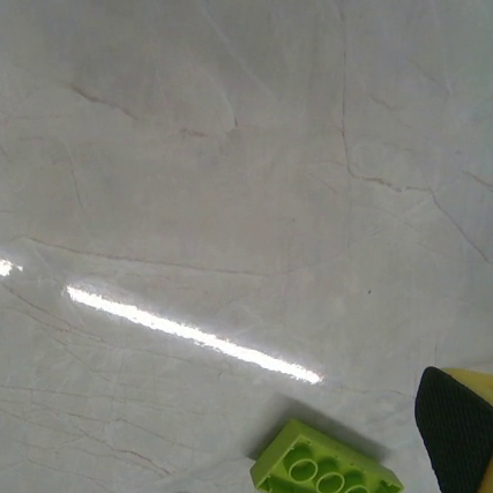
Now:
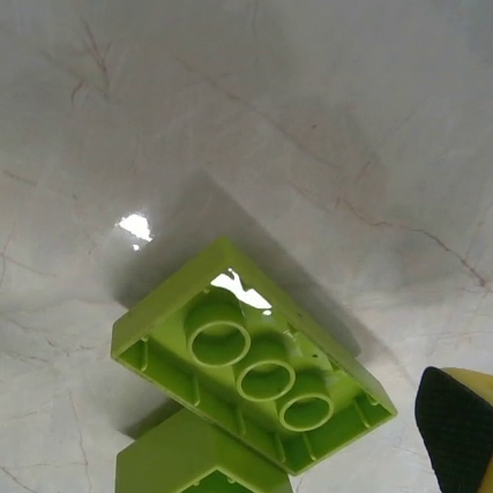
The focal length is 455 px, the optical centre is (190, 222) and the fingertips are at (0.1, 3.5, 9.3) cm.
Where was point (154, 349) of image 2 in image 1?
[273, 480]
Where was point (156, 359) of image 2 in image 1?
[275, 485]
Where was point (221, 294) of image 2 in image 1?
[298, 446]
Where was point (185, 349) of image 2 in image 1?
[287, 476]
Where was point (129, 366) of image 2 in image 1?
[263, 490]
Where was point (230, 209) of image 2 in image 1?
[292, 403]
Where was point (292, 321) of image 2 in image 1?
[335, 452]
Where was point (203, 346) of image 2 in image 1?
[295, 473]
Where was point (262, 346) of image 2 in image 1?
[324, 466]
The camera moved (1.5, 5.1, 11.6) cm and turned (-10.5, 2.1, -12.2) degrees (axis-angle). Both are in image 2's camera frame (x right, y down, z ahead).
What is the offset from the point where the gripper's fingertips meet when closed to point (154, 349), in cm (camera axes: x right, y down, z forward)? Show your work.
In image 1: (273, 480)
Lens distortion: small
Without the rotation = (273, 480) rotated by (10.5, -2.1, 12.2) degrees = (207, 388)
Shift in x = 207 − 154 = 53 px
Pixels from centre = 207 − 190 = 17 px
Depth = (focal length × move right − pixels from centre × move ahead) / shift = (455 × 1.5 − 17 × 11.6) / 53 = (682.5 − 197.2) / 53 = 485.3 / 53 = 9.2 cm
Right of the camera = (x − centre x) × depth / focal length = (154 − 190) × 9.2 / 455 = -0.7 cm
Down from the camera = (y − centre y) × depth / focal length = (349 − 222) × 9.2 / 455 = 2.6 cm
Offset = (right, down, depth) − fingertips = (-0.7, 2.6, 9.2) − (0.1, 3.5, 9.3) = (-0.8, -0.9, -0.1) cm
Between the fingers? yes
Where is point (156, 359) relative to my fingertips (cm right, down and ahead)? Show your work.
In image 1: (275, 485)
Lens distortion: small
Without the rotation = (275, 485) rotated by (10.5, -2.1, 12.2) degrees = (208, 392)
Shift in x = 208 − 156 = 52 px
Pixels from centre = 208 − 190 = 18 px
Depth = (focal length × move right − pixels from centre × move ahead) / shift = (455 × 1.5 − 18 × 11.6) / 52 = (682.5 − 208.8) / 52 = 473.7 / 52 = 9.1 cm
Right of the camera = (x − centre x) × depth / focal length = (156 − 190) × 9.1 / 455 = -0.7 cm
Down from the camera = (y − centre y) × depth / focal length = (359 − 222) × 9.1 / 455 = 2.7 cm
Offset = (right, down, depth) − fingertips = (-0.7, 2.7, 9.1) − (0.1, 3.5, 9.3) = (-0.8, -0.8, -0.2) cm
Between the fingers? yes
